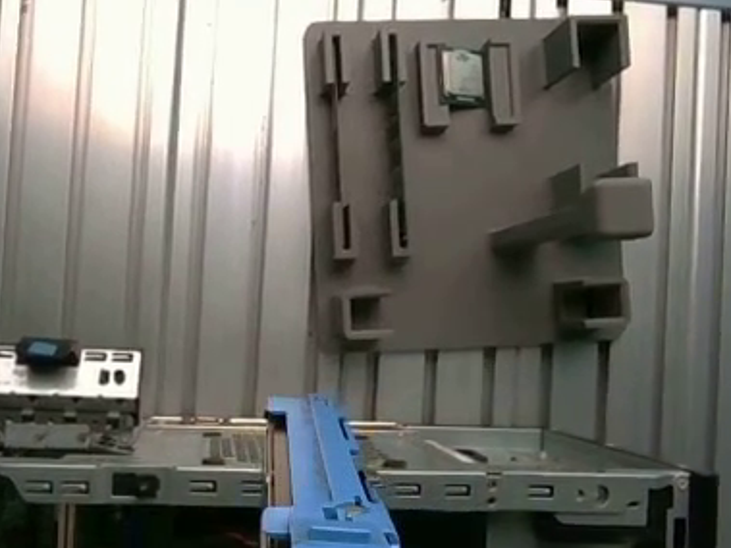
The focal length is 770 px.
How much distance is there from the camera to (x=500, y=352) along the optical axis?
1.719 feet

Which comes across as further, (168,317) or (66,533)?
(168,317)

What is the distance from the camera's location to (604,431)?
536mm

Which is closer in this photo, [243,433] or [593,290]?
[243,433]

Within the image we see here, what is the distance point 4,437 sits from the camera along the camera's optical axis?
34.2 cm

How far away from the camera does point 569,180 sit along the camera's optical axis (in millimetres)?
509

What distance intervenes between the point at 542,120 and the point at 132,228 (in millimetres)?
282

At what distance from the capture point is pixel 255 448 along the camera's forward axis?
0.37 metres

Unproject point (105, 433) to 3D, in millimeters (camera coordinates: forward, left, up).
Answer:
(353, 125, -77)

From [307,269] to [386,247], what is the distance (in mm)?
53

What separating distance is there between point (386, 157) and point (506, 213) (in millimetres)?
88

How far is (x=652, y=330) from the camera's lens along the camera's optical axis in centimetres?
54.7

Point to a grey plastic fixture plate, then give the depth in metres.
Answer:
(479, 186), 0.521 metres

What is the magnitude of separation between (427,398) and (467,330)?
5.2 centimetres

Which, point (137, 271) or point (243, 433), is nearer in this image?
point (243, 433)

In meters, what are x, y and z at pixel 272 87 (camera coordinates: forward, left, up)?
(0.507, 0.062, 0.123)

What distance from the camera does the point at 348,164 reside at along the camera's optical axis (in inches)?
19.76

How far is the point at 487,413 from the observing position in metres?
0.52
